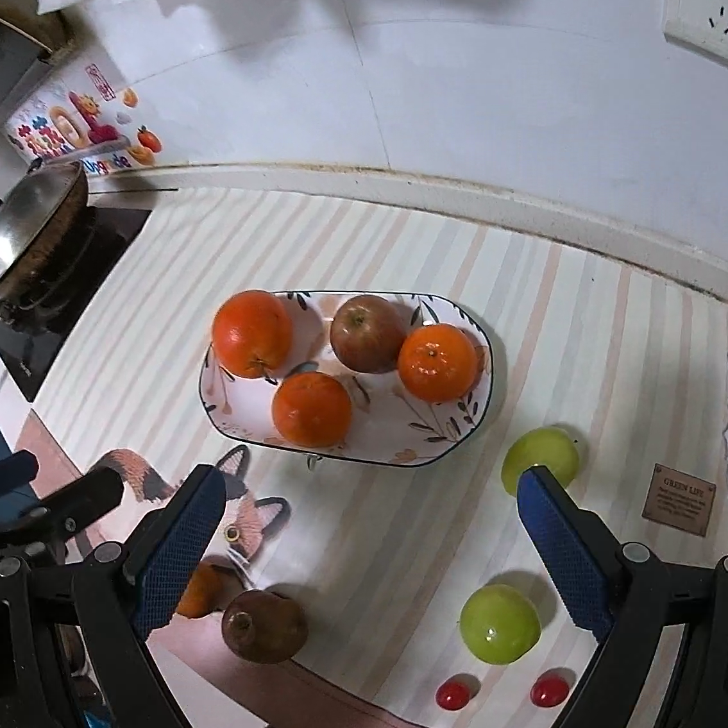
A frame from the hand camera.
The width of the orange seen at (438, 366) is 62 millimeters.
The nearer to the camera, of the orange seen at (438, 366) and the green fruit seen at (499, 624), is the green fruit.
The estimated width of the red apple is 58 millimeters.
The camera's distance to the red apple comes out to 307 millimeters.
